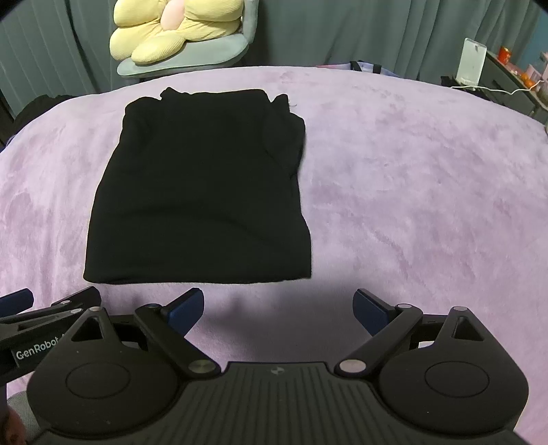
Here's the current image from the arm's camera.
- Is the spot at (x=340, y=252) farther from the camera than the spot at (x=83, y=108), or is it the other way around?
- The spot at (x=83, y=108)
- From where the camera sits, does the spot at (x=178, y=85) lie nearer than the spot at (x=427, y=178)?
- No
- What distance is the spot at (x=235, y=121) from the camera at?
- 294 millimeters
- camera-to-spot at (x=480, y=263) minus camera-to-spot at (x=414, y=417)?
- 187 millimeters
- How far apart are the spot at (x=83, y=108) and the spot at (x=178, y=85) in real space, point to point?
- 232 millimeters
